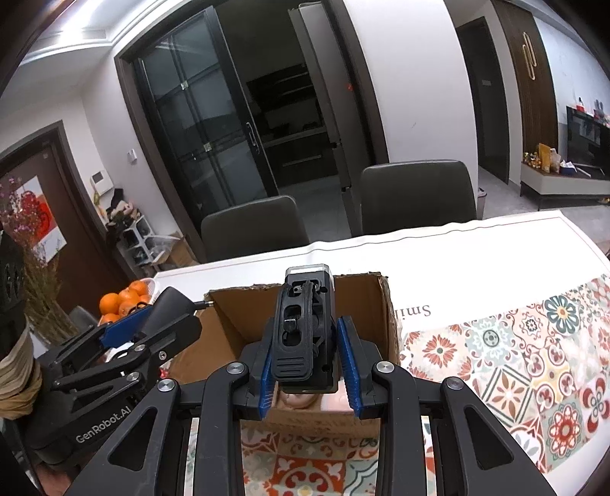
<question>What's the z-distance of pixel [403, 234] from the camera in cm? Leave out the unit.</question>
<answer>53.9</answer>
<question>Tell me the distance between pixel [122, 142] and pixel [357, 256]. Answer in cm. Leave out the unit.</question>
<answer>190.6</answer>
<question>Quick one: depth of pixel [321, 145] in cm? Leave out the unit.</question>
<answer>289.9</answer>
